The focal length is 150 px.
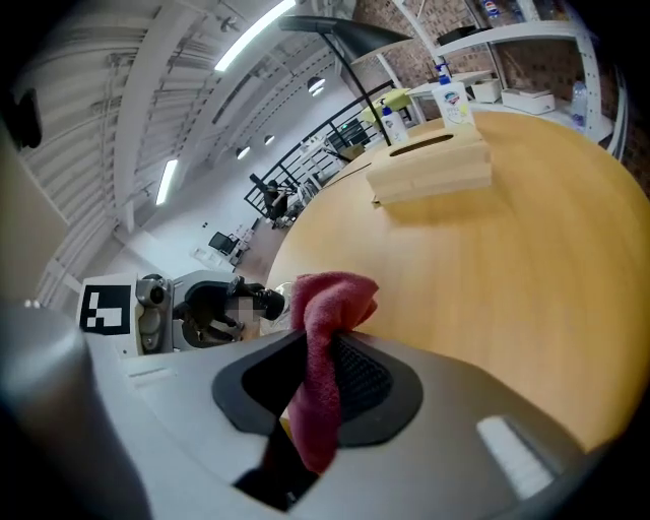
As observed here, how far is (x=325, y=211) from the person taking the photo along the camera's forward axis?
0.484 m

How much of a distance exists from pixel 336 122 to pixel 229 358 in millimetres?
3954

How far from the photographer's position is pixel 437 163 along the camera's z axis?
190 mm

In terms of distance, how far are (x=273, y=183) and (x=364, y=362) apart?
134.81 inches

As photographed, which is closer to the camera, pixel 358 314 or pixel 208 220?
pixel 358 314

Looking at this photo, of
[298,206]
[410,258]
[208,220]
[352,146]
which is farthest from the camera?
[208,220]

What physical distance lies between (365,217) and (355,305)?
269mm

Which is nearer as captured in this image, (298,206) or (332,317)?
(332,317)

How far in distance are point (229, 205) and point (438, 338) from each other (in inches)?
203.85

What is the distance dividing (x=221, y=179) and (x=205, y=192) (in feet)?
2.282

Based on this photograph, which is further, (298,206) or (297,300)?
(298,206)

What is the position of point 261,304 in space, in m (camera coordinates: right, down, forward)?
(-0.072, 0.057, 0.168)

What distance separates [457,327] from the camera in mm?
123

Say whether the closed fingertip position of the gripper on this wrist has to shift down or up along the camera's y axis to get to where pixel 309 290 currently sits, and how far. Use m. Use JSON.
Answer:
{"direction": "up", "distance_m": 0.028}

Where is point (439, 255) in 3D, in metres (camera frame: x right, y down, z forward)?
(0.159, -0.001, 0.181)

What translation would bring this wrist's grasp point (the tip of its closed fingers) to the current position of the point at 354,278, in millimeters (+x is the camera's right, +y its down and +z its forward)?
(30, -37, 2)

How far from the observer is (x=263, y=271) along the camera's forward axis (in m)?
2.444

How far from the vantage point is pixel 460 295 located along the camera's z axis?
0.138m

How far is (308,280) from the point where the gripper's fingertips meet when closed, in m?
0.035

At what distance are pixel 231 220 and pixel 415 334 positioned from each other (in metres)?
4.929

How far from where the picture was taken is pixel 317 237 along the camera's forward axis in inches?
16.68

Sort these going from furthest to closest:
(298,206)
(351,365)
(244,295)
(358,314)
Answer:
(298,206)
(244,295)
(358,314)
(351,365)

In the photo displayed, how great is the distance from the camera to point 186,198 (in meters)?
3.259

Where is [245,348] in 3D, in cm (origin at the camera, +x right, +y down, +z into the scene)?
(-4.1, 4.9, 6.9)

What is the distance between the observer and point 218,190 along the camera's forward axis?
3.927 meters

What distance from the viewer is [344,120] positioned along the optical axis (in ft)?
8.729

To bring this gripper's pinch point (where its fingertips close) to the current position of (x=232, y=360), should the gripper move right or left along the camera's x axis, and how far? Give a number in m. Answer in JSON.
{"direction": "left", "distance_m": 0.036}
